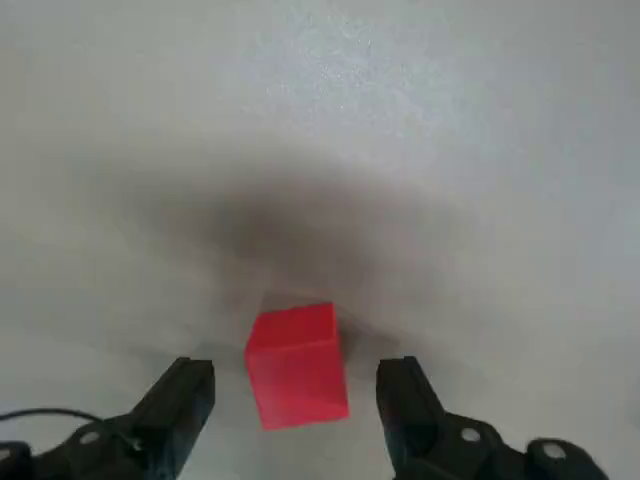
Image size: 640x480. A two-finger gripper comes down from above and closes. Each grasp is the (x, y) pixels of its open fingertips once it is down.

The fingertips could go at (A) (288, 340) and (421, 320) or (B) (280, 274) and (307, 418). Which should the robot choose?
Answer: B

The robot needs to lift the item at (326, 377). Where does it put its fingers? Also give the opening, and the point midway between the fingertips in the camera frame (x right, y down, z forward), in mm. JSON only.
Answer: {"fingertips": [[237, 359], [367, 340]], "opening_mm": 57, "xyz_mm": [-9, 46, 167]}

